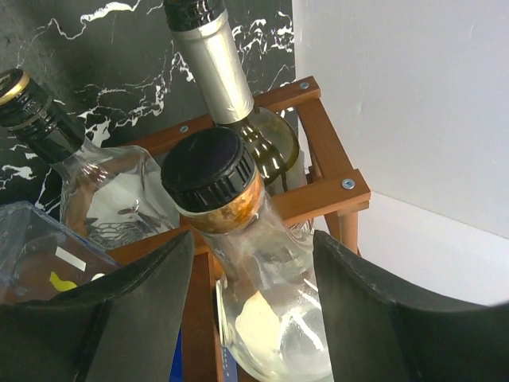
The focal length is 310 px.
> Which arrow key, right or left, moves a cursor on this image from the black-capped bottle at (115, 203) toward the black cap at (209, 169)? Return JSON.
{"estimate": "right"}
> Does the black cap at (209, 169) fail to be farther from the camera than the black-capped bottle at (115, 203)? Return JSON.
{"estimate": "yes"}
> With only the camera's flash lighting them and equally reflective surfaces, which should I tell someone will look dimmer, the black cap at (209, 169) or the black-capped bottle at (115, 203)? Return JSON.
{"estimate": "the black-capped bottle"}
> A person facing the same way as the camera: which side of the black-capped bottle at (115, 203) is the black cap at (209, 169) on for them, right or left? Return JSON.
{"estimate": "right"}
